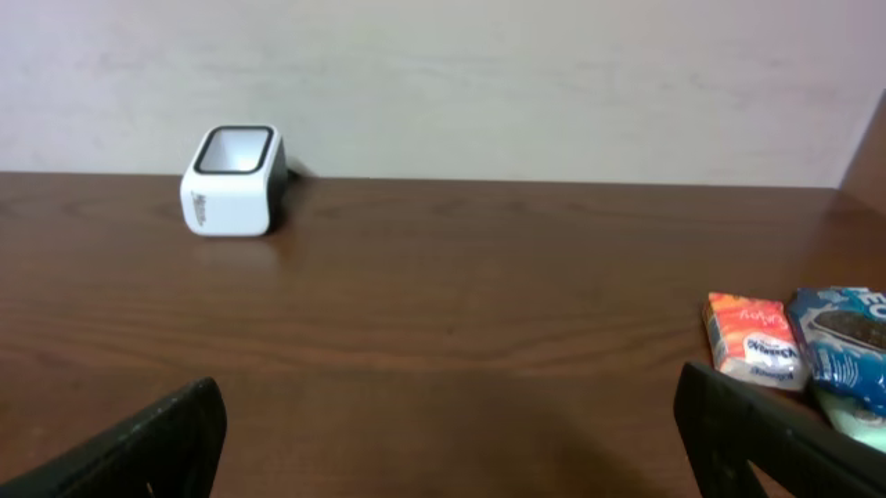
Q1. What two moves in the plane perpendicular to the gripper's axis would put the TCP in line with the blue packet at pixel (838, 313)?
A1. Right: 27.0 centimetres / down: 9.6 centimetres.

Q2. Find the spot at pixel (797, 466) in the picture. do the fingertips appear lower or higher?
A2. Higher.

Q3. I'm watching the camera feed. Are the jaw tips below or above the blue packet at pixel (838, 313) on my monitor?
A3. Below.

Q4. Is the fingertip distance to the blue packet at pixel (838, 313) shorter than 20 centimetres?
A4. No.

